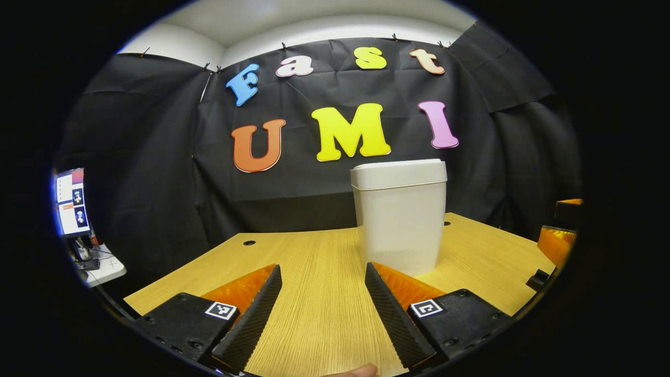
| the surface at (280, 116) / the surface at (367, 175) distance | 69.5 cm |
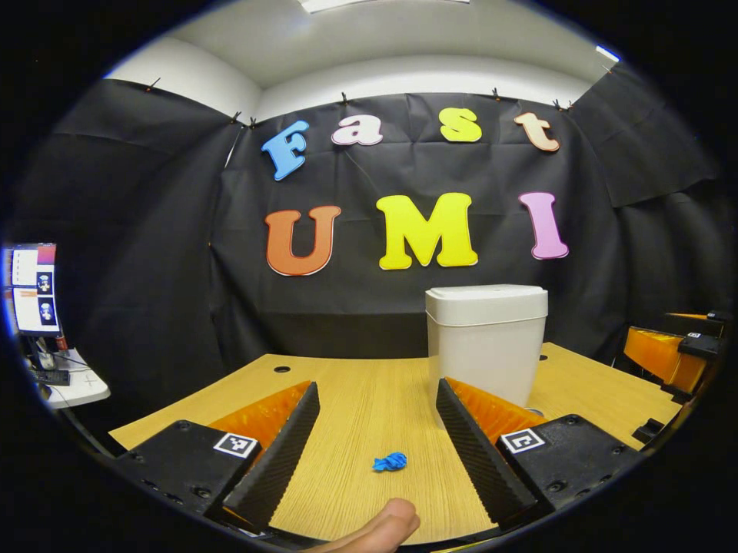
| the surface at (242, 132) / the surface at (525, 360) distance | 144.1 cm |
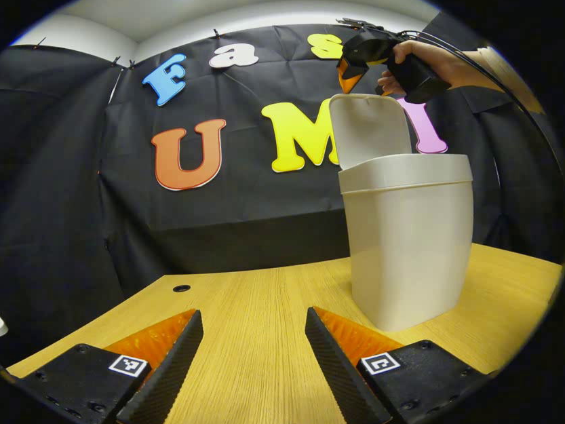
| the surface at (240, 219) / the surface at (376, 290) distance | 48.9 cm |
